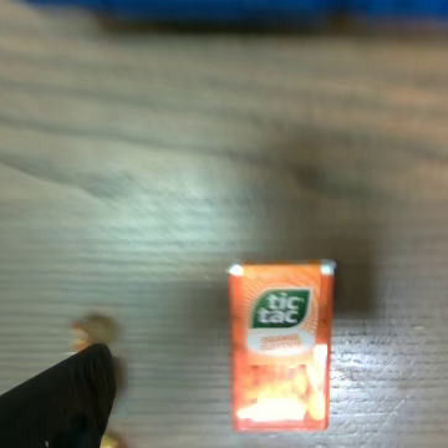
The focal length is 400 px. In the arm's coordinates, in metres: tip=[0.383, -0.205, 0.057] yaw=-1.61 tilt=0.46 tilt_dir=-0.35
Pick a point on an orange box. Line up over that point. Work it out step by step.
Orange box: at (280, 293)
Going straight down, the gripper lands at: (267, 320)
Error right in the picture ≈ 0.005 m
Error up in the picture ≈ 0.009 m
Picture right, in the arm's axes = (cos(yaw), sin(yaw)) = (cos(-1.61), sin(-1.61)) = (-0.039, -0.999)
Picture up, in the arm's axes = (-sin(yaw), cos(yaw)) = (0.999, -0.039)
Move = error right × picture right + error up × picture up = 0.005 × (-0.039, -0.999) + 0.009 × (0.999, -0.039) = (0.009, -0.005) m
Target = tip + move = (0.383, -0.205) + (0.009, -0.005) = (0.392, -0.210) m
Distance to move = √(0.009² + (-0.005)²) = 0.010 m
Lined up before moving (within 0.02 m)? 0.010 < 0.02, so yes
